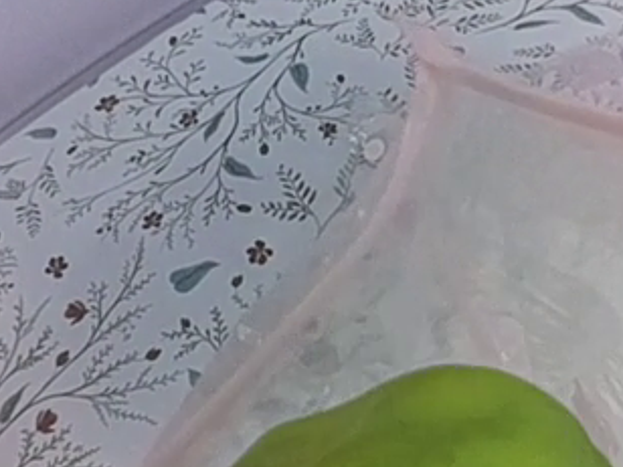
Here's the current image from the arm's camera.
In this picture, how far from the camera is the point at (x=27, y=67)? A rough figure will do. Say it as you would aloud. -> Fifty-three centimetres
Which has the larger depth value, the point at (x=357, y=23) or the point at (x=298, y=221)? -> The point at (x=357, y=23)
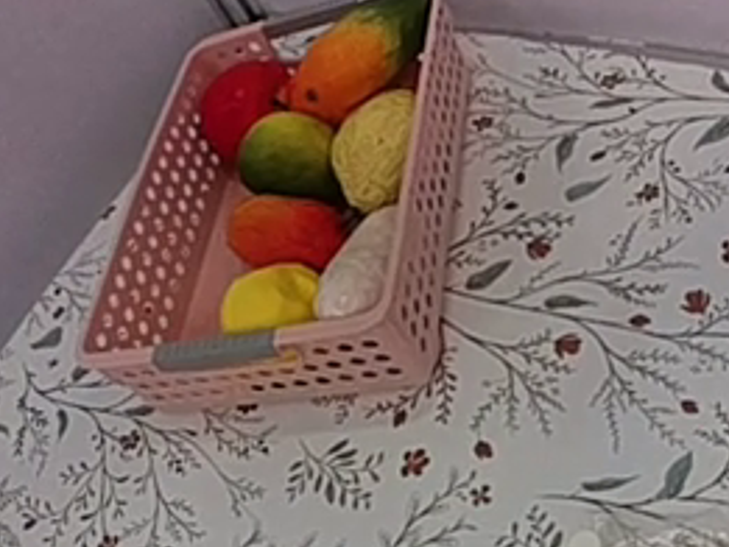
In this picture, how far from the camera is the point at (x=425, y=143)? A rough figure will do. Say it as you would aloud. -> Fifty-six centimetres
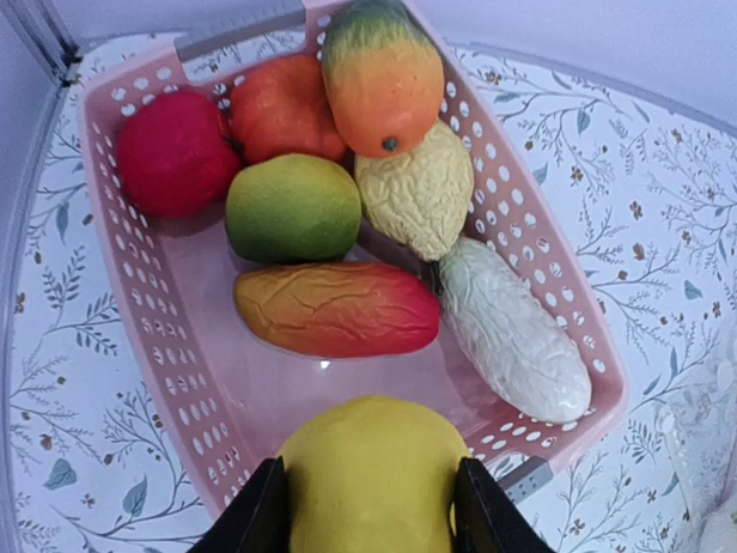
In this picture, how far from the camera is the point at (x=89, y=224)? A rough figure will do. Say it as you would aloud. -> Twenty-four centimetres
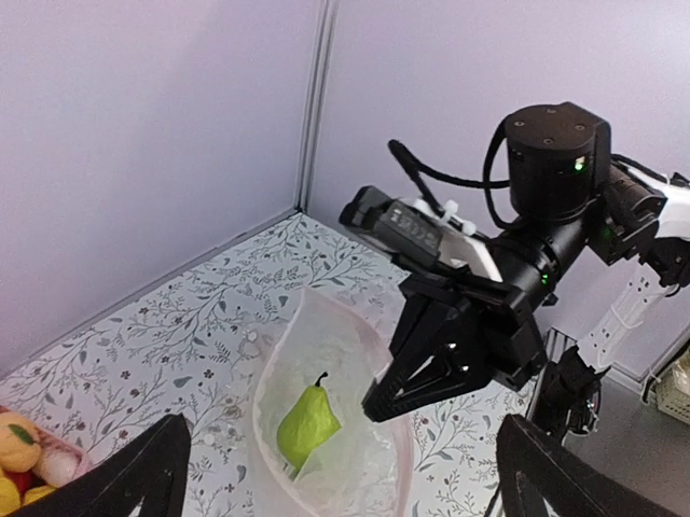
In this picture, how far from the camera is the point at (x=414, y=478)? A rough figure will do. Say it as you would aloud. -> Forty-six centimetres
